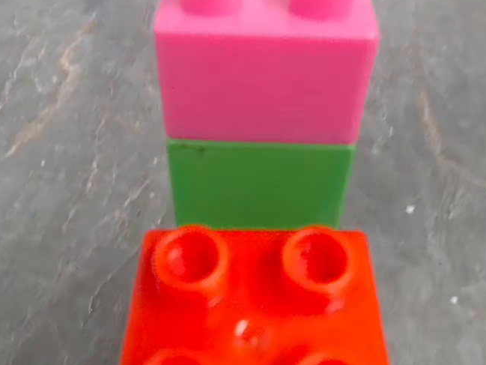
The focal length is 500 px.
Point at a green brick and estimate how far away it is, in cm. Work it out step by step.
Position in the image: (238, 183)
Edge pixels: (172, 183), (346, 189)
Size in the image = sqrt((346 - 172)^2 + (189 - 183)^2) = 174 px
Physical size ≈ 3.0 cm
Distance from the camera = focal length * physical size / size in the image = 500 * 3.0 / 174 = 8.6 cm
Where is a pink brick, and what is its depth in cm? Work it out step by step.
Position in the image: (268, 34)
Edge pixels: (155, 21), (377, 28)
Size in the image = sqrt((377 - 155)^2 + (28 - 21)^2) = 222 px
Physical size ≈ 3.1 cm
Distance from the camera = focal length * physical size / size in the image = 500 * 3.1 / 222 = 7.0 cm
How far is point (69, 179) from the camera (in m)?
0.275
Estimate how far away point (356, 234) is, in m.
0.070
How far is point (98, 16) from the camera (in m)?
0.423
